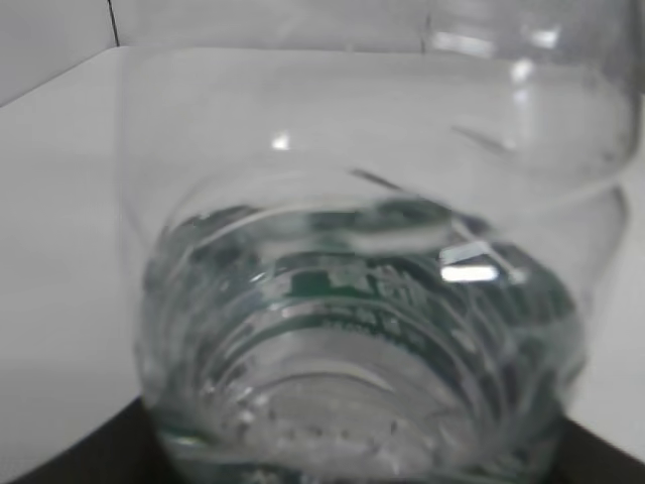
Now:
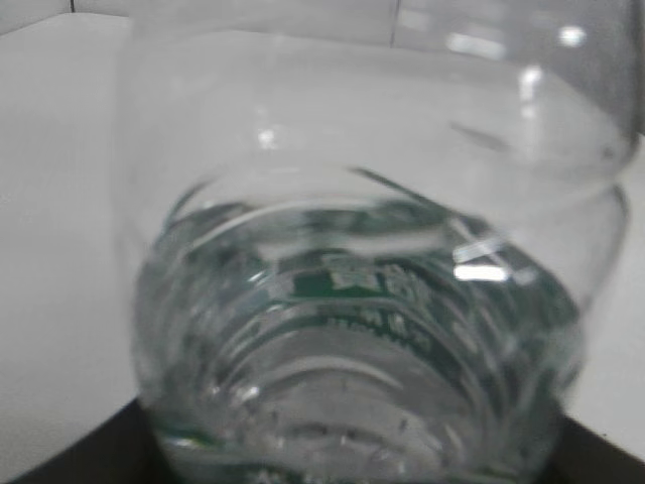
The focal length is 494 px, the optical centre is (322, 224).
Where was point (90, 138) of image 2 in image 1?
[145, 177]
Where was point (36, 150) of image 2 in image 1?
[99, 194]
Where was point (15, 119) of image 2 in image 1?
[77, 163]
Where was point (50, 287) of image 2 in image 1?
[124, 329]
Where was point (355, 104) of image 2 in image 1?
[390, 120]
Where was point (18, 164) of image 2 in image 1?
[84, 209]
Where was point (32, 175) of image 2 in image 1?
[98, 219]
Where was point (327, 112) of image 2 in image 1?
[363, 131]
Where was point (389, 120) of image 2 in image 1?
[425, 134]
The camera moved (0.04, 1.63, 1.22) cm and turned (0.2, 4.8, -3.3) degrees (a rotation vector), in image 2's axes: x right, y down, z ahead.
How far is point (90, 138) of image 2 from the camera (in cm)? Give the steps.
Same point in image 1: (145, 177)
Lens distortion: small
Corrected for the turn = (145, 177) rotated by (-0.2, -4.8, 3.3) degrees = (100, 165)
Shift in y = 165 - 138 = 27 px
Pixels from centre = 165 - 224 = -59 px
Depth = (focal length * move down - pixels from centre * move ahead) / shift = (494 * 1.63 - (-59) * 1.22) / 27 = (805.22 - (-71.98)) / 27 = 877.2 / 27 = 32.5 cm
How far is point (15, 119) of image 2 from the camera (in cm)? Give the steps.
Same point in image 1: (77, 163)
Lens distortion: small
Corrected for the turn = (77, 163) rotated by (-0.2, -4.8, 3.3) degrees = (27, 146)
Shift in y = 146 - 119 = 27 px
Pixels from centre = 146 - 224 = -78 px
Depth = (focal length * move down - pixels from centre * move ahead) / shift = (494 * 1.63 - (-78) * 1.22) / 27 = (805.22 - (-95.16)) / 27 = 900.38 / 27 = 33.3 cm
